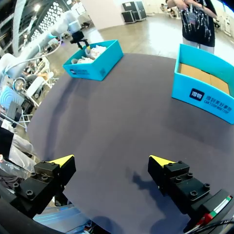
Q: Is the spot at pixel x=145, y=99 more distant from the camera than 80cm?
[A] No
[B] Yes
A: A
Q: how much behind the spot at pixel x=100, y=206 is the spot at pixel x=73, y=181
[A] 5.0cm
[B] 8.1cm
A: B
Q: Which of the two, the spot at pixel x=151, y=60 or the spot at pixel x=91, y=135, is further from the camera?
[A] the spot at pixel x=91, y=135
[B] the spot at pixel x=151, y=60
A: B
